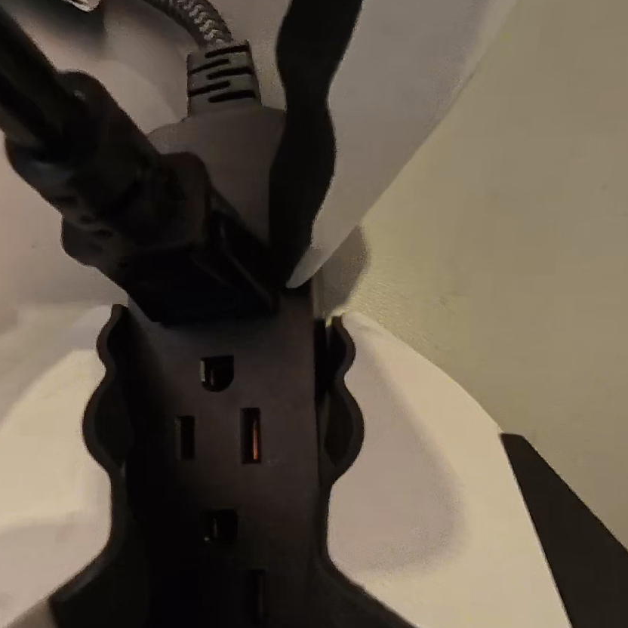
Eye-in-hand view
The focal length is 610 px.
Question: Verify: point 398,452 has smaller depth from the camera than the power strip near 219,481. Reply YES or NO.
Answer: YES.

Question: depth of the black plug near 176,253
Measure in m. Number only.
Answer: 0.089

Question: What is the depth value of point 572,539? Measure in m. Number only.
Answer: 0.079

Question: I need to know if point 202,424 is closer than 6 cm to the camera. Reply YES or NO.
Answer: NO.

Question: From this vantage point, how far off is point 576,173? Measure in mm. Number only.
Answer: 172

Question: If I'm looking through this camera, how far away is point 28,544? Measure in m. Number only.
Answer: 0.069

